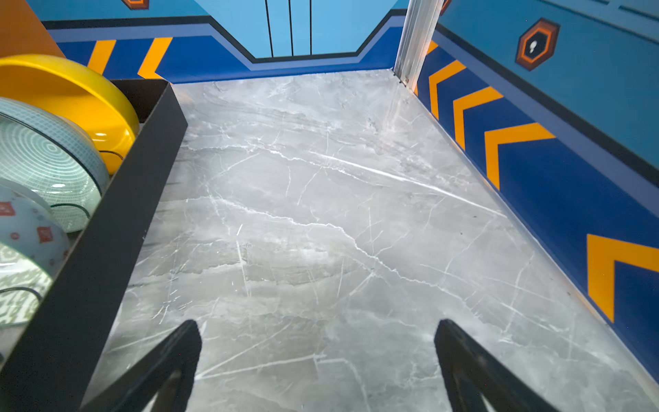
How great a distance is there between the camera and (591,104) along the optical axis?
8.74 inches

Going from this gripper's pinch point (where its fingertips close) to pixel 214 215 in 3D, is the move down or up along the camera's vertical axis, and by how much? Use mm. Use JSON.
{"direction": "up", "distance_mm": 35}

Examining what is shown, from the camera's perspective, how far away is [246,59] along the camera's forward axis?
422 millimetres

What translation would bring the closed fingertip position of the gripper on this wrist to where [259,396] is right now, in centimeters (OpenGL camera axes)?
(-4.0, -7.2, -5.9)

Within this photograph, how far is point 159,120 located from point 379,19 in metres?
0.403

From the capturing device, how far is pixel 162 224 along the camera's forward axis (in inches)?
8.99

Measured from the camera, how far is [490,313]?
0.619ft

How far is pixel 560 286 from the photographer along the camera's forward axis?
0.667 feet

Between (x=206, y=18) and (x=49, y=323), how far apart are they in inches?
16.39

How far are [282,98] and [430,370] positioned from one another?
1.197ft

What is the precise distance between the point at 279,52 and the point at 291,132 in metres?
0.200

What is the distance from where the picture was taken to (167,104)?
0.813ft

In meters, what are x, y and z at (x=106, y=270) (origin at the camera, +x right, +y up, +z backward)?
(-0.149, -0.047, -0.160)

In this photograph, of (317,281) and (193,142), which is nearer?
(317,281)

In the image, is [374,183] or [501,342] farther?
[374,183]

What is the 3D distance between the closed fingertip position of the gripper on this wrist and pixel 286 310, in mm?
101

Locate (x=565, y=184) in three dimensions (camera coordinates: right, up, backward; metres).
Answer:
(0.264, 0.015, -0.249)

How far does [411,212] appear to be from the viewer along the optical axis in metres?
0.246

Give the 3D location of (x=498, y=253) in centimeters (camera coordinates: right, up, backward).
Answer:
(16.9, -4.9, -22.0)

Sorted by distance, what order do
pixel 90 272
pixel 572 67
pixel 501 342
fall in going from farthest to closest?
pixel 572 67 > pixel 501 342 > pixel 90 272

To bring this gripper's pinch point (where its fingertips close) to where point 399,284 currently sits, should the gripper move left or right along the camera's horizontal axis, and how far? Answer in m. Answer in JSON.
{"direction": "right", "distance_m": 0.068}

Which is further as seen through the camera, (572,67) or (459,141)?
(459,141)

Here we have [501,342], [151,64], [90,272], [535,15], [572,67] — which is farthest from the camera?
[151,64]

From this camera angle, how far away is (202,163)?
0.280m

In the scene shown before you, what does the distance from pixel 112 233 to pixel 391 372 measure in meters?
0.220

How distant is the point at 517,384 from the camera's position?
0.063m

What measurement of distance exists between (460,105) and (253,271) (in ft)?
1.282
